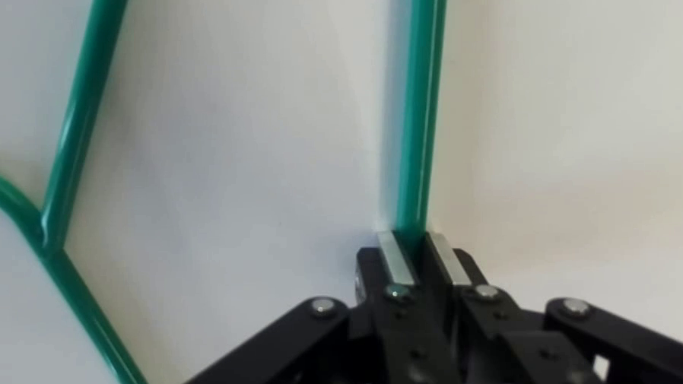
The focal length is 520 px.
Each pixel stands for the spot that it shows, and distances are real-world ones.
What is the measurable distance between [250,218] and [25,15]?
3.45 inches

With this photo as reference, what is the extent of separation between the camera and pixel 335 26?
0.15m

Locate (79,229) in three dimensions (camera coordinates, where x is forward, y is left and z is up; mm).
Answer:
(167, 87, -12)

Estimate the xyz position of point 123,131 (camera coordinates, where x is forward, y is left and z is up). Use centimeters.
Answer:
(15.6, 6.7, 1.8)

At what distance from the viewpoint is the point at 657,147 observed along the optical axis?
0.16 m

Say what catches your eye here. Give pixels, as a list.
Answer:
- green hanger [88, 84]

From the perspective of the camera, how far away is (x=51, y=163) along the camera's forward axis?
0.16m

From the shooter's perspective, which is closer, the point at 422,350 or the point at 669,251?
the point at 422,350

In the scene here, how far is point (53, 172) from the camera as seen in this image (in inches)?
6.18

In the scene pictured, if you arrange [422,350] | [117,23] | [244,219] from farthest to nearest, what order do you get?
[244,219]
[117,23]
[422,350]

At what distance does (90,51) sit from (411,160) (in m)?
0.10

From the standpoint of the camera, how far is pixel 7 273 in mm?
173

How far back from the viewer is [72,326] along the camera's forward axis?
0.18m

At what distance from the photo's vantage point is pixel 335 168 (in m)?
0.16

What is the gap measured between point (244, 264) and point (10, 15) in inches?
3.98

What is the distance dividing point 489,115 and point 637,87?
0.133ft

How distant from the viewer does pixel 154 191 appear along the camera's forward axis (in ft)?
0.53

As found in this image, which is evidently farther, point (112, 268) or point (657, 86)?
point (112, 268)
